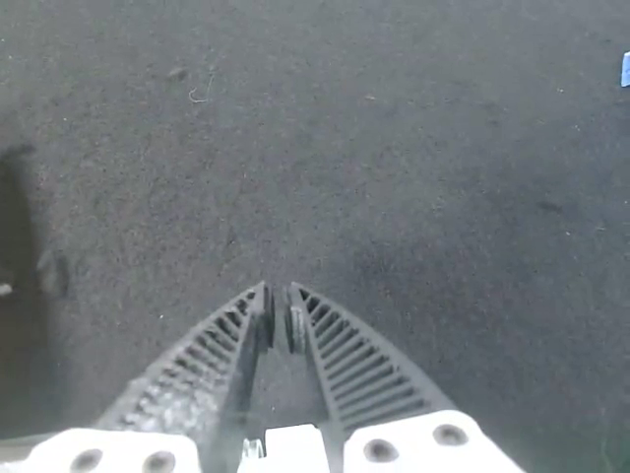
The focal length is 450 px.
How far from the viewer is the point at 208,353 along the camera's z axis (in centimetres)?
10.1

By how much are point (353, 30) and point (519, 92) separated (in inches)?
3.72

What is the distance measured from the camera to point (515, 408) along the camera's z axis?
167mm

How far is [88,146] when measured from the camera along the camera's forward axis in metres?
0.23

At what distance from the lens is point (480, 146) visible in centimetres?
21.5

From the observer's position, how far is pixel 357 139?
21.9 centimetres

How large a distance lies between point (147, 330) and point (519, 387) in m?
0.15

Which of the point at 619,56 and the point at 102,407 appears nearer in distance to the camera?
the point at 102,407

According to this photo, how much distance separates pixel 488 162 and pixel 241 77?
0.13 m

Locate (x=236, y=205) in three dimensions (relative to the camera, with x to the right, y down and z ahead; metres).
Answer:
(-0.033, -0.011, 0.207)

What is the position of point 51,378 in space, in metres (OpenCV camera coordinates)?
(-0.102, 0.059, 0.178)

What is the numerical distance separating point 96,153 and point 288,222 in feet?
0.34

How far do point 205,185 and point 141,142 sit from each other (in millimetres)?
43

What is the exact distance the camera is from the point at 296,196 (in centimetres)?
20.7

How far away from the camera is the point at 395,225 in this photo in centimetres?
20.0

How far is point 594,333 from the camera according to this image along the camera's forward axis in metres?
0.18

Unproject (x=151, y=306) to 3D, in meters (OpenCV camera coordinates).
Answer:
(-0.066, 0.032, 0.188)

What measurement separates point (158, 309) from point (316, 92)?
0.13 metres

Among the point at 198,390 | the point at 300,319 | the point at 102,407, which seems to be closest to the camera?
the point at 198,390

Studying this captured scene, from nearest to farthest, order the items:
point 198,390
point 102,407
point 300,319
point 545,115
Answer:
1. point 198,390
2. point 300,319
3. point 102,407
4. point 545,115

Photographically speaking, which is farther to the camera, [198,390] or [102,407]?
[102,407]

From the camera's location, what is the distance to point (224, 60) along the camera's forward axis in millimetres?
246
